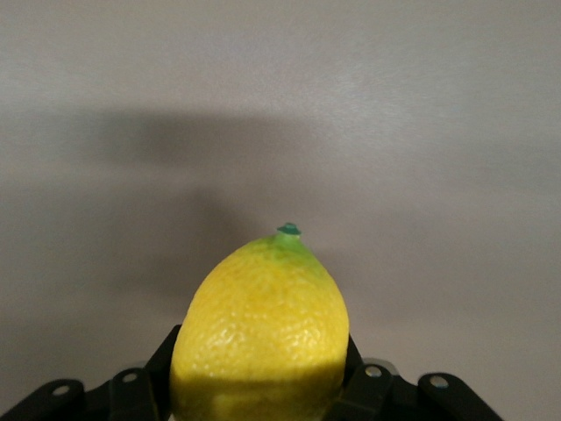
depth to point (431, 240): 226 mm
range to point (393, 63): 197 mm
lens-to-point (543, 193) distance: 218 mm
